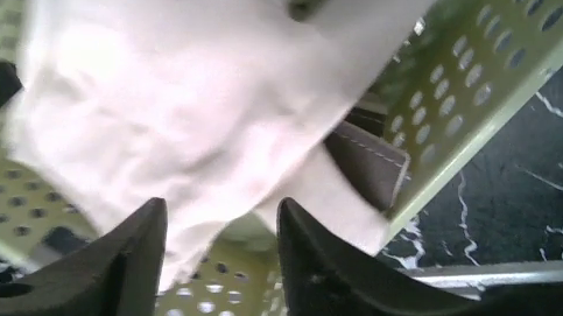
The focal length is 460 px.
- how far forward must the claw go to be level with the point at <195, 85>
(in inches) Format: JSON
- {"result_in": 2.7}
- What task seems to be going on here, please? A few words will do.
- Handling cloth in a basket
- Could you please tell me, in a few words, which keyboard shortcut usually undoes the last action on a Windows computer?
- Ctrl + Z
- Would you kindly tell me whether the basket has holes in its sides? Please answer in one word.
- Yes
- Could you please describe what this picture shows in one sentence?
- A black gripper is over a pale green plastic basket with round holes, which holds whitish cloth-like material and a flat brownish-grey item, on a dark surface with white veins.
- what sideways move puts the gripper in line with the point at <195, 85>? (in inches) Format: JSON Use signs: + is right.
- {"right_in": -0.5}
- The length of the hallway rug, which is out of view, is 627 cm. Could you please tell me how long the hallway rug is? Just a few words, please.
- 627 cm
